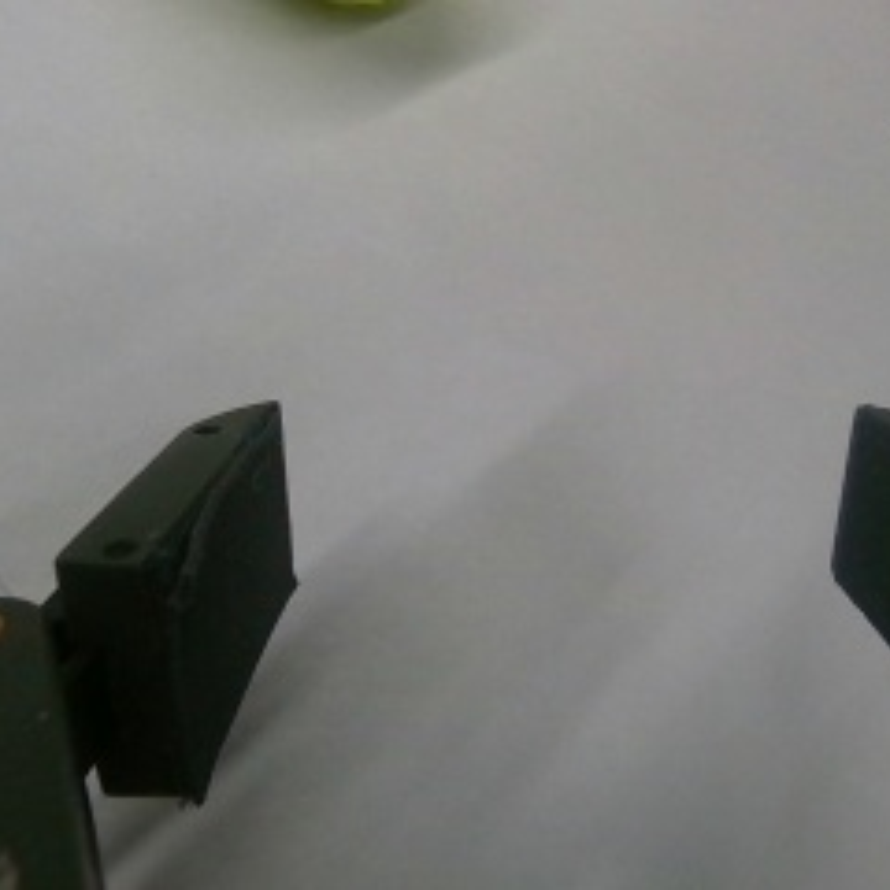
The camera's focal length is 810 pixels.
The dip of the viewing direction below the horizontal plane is 61°.
